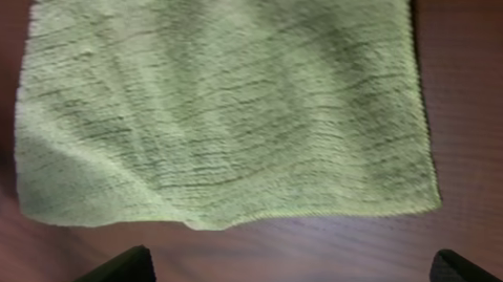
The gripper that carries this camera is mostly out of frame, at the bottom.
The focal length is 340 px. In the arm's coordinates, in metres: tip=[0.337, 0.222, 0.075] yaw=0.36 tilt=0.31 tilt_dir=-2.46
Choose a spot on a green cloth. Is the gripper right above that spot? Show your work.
Green cloth: pixel (221, 110)
Spot straight below the gripper: (339, 140)
Offset right in the image ≈ -0.061 m
Offset up in the image ≈ 0.008 m
Image right, in the arm's axes = (cos(yaw), sin(yaw)) = (cos(0.36), sin(0.36)) = (0.936, 0.352)
Image up, in the arm's axes = (-sin(yaw), cos(yaw)) = (-0.352, 0.936)
Move = offset right * image right + offset up * image up = -0.061 * (0.936, 0.352) + 0.008 * (-0.352, 0.936) = (-0.060, -0.014) m
Goal = tip + move = (0.337, 0.222) + (-0.060, -0.014) = (0.277, 0.208) m
Distance to move = sqrt((-0.060)^2 + (-0.014)^2) = 0.062 m
Lined up (within 0.02 m)? 0.062 >= 0.02, so no
